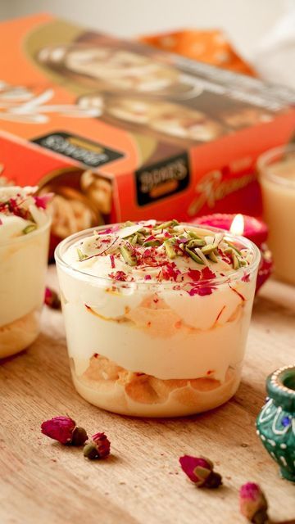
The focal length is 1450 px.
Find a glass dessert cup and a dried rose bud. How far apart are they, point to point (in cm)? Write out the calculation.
Glass dessert cup: at (156, 337), depth ≈ 57.1 cm
Dried rose bud: at (64, 431), depth ≈ 56.9 cm
Offset in the image plane ≈ 5.2 cm
Depth offset = 57.1 - 56.9 = 0.2 cm
Distance = √(offset in the image plane² + depth offset²) = √(5.2² + 0.2²) = 5.2 cm
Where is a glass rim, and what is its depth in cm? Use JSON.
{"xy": [149, 282], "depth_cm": 56.4}
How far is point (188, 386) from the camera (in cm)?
58.3
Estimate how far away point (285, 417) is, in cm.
53.4
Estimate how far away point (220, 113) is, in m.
0.835
